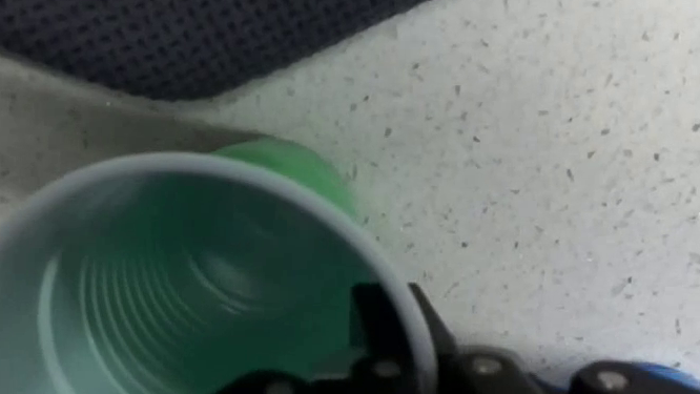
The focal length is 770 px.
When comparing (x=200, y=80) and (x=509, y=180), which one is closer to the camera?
(x=200, y=80)

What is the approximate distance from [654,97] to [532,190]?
0.141 ft

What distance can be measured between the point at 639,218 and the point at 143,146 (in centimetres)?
15.8

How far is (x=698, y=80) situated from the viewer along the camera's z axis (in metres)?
0.244

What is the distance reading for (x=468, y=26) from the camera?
23.7 cm

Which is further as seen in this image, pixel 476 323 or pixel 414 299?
pixel 476 323

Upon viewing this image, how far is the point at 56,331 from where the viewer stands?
0.595 ft

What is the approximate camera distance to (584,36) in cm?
24.0

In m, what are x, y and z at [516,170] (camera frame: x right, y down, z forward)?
(0.051, -0.008, 0.250)

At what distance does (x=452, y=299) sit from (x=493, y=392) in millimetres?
141

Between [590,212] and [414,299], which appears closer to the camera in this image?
[414,299]

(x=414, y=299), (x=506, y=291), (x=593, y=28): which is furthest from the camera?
(x=506, y=291)

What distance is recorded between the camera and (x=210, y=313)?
0.239m

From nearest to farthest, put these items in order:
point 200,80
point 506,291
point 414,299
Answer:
1. point 414,299
2. point 200,80
3. point 506,291

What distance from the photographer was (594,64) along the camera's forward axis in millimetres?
242

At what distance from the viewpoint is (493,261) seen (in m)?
0.258

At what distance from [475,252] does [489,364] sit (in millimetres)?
129

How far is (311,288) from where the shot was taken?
245 mm

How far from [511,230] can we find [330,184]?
6.1 cm

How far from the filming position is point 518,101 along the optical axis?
0.244 m

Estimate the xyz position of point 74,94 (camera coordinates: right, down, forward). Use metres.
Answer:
(-0.087, -0.033, 0.238)

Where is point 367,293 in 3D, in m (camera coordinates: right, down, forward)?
(0.003, 0.020, 0.162)

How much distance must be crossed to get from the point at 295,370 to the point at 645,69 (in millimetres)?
137
